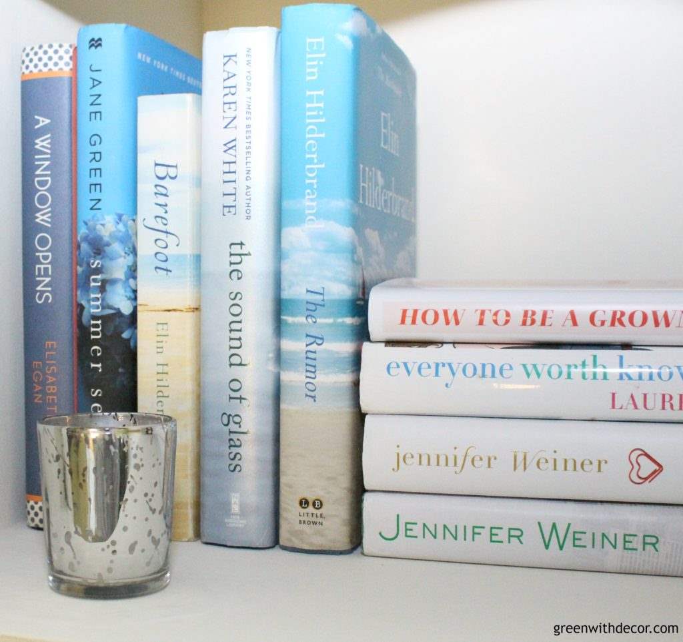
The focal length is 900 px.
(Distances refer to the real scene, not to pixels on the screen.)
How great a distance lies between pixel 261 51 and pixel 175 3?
0.97ft

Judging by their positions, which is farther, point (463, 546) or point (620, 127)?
point (620, 127)

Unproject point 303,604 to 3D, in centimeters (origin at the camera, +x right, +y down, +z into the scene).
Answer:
(-2, 16, 49)

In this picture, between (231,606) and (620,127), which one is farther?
(620,127)

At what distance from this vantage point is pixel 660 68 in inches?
29.5

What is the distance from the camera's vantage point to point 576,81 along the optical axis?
77cm

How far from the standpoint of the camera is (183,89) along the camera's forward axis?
714mm

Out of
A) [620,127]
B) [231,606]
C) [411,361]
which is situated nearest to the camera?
[231,606]

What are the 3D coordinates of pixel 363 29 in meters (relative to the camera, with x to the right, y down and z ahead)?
(0.01, -0.19, 0.60)

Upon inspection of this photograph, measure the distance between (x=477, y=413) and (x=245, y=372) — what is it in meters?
0.15

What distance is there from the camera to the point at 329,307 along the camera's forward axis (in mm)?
585

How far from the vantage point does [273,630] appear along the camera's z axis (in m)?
0.45

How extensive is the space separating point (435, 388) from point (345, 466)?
78 mm

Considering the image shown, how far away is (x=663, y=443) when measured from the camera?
0.55 meters

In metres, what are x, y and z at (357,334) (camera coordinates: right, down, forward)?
(0.01, 0.01, 0.60)

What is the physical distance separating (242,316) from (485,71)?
0.35 m

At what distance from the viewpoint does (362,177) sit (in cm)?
60

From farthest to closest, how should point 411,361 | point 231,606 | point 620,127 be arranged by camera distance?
1. point 620,127
2. point 411,361
3. point 231,606

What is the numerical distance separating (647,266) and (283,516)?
1.24 feet

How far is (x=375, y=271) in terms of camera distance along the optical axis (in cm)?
64

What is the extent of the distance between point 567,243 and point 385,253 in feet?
0.64

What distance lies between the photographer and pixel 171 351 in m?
0.62
